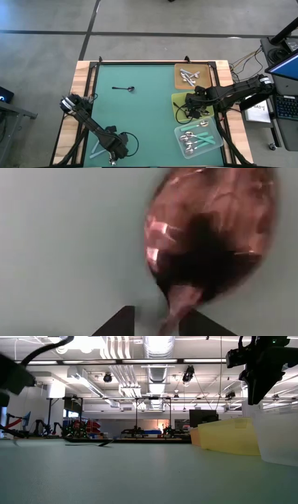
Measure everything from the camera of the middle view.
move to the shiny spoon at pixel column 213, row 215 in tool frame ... Right by 2 cm, up by 4 cm, back by 1 cm
